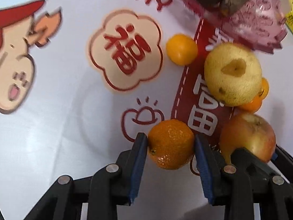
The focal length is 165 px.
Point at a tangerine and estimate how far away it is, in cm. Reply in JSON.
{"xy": [170, 147], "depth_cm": 11.4}
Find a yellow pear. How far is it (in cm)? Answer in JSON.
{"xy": [233, 73], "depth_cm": 15.3}
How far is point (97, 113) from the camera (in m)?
0.147
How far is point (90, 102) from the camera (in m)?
0.145
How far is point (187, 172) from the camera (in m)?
0.183
